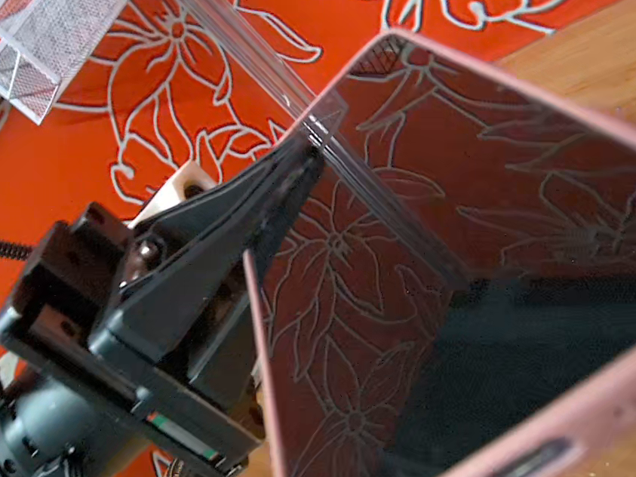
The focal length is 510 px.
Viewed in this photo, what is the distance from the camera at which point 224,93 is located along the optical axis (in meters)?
0.801

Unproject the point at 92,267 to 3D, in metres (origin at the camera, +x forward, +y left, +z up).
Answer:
(0.175, 0.083, -0.010)

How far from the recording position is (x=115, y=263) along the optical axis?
0.185m

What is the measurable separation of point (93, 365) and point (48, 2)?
1.623 feet

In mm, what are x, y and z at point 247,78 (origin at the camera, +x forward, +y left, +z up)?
(829, 119, 230)

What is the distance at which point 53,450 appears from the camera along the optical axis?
17.8cm

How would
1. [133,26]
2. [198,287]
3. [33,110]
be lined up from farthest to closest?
1. [133,26]
2. [33,110]
3. [198,287]

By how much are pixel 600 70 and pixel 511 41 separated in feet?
0.544

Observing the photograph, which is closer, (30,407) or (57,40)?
(30,407)

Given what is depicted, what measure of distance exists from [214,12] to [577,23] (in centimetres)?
47.0

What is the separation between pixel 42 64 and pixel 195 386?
0.466 metres

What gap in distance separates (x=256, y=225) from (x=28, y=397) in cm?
11.1

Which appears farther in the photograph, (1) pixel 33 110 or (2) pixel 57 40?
(1) pixel 33 110

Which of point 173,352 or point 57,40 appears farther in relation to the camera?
point 57,40

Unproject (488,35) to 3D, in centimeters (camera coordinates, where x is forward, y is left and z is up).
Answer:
(64.7, -18.4, 20.7)

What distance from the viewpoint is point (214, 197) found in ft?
0.586

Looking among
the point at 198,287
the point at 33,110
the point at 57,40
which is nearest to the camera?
the point at 198,287

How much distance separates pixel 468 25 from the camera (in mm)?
647

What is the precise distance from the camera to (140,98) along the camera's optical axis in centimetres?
71.9

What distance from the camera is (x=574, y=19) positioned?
0.592m

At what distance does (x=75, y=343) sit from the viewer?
0.155 meters

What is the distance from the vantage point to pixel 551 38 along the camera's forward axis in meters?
0.577

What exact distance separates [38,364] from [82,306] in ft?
0.078
